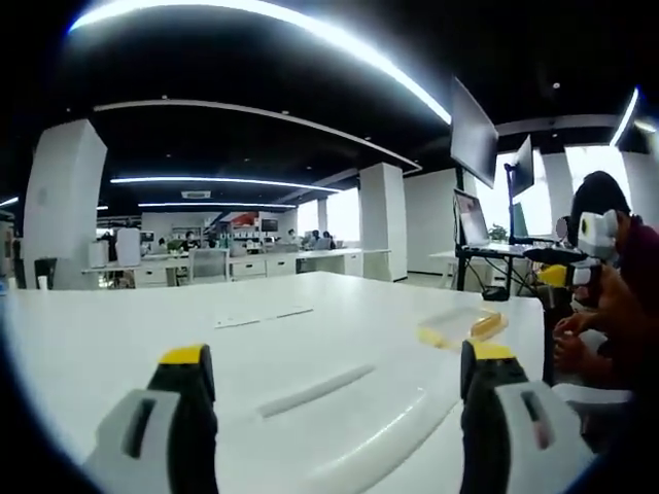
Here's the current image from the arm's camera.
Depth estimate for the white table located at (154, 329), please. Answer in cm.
36.6
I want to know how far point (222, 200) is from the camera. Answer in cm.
549.4
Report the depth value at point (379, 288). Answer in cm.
84.0
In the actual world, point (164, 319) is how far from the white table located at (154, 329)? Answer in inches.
3.2
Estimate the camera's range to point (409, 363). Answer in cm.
29.2
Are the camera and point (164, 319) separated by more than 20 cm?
Yep
